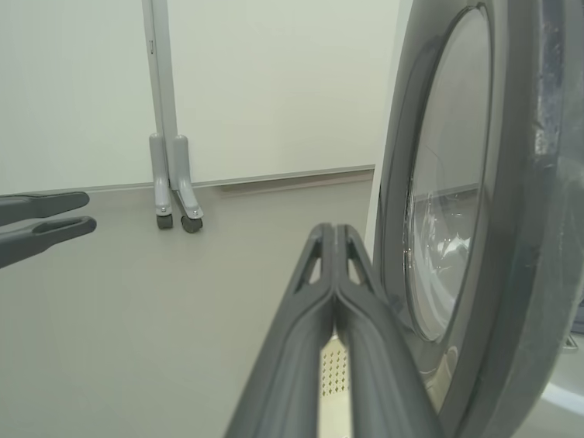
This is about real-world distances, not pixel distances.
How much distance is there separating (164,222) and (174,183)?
160mm

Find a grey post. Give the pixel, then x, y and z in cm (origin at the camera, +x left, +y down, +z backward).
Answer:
(156, 60), at (40.8, -47.7, -119.5)

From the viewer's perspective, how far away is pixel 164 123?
127.2 centimetres

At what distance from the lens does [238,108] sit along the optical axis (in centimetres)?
128.8

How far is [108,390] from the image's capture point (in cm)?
71.4

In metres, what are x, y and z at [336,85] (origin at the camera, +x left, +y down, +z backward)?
(-0.147, -0.450, -1.296)

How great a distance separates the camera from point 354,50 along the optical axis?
1260mm

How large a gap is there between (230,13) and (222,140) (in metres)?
0.383

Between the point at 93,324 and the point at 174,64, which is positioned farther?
the point at 174,64

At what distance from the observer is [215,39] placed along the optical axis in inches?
47.09

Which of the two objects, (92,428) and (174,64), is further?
(174,64)

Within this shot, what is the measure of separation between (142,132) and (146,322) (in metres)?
0.655

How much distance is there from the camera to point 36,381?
733 millimetres

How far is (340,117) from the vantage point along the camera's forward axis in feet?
4.407

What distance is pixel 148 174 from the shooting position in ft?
4.343

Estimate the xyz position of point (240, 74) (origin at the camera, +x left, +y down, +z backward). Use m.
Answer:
(0.163, -0.461, -1.244)

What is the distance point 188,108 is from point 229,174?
0.254m

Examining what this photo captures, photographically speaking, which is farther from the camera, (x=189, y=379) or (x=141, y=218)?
(x=141, y=218)
